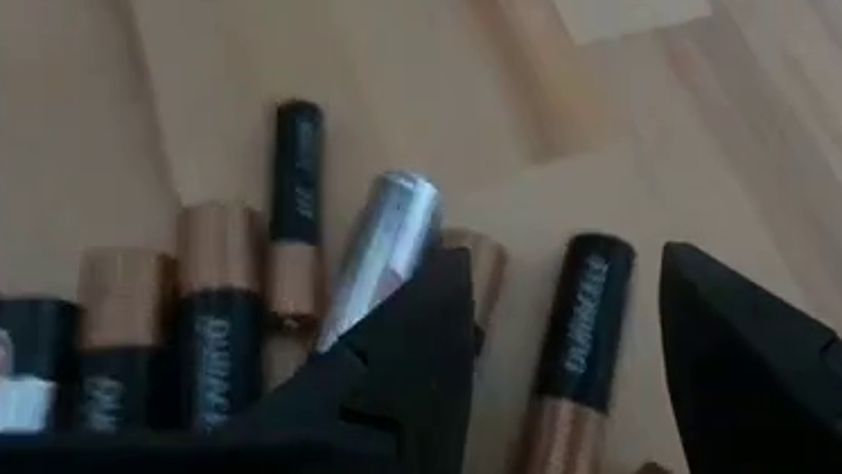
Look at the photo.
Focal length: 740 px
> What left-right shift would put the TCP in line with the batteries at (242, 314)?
left by 4.9cm
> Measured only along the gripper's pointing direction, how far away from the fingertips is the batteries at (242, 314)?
0.6cm
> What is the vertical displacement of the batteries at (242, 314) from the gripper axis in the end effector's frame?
down by 1.1cm
